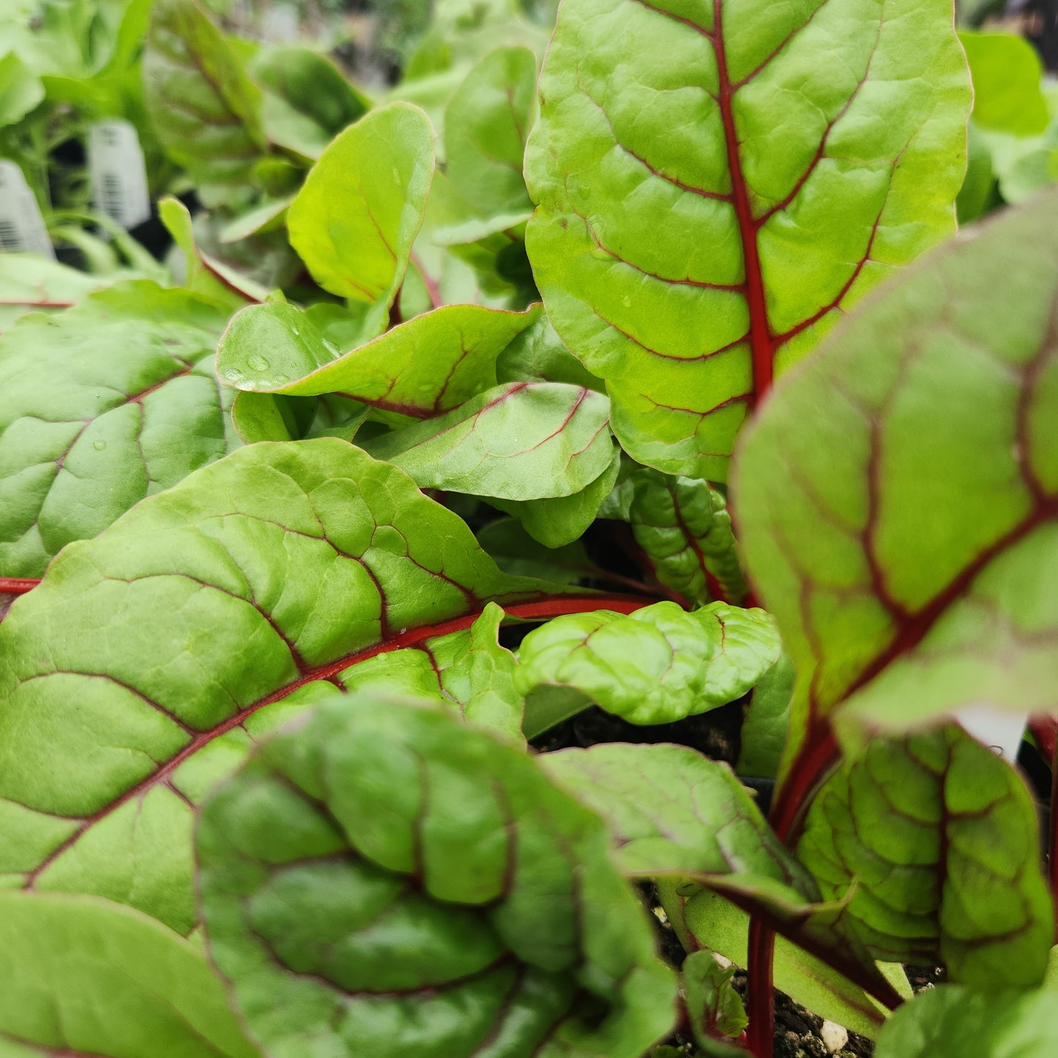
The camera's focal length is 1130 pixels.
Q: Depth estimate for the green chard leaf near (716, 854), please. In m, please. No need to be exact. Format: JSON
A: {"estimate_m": 0.20}
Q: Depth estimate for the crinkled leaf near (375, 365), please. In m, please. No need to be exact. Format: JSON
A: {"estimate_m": 0.26}
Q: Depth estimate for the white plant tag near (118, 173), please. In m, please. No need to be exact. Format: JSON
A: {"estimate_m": 0.52}
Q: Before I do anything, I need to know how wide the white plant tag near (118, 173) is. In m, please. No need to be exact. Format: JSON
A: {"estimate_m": 0.03}
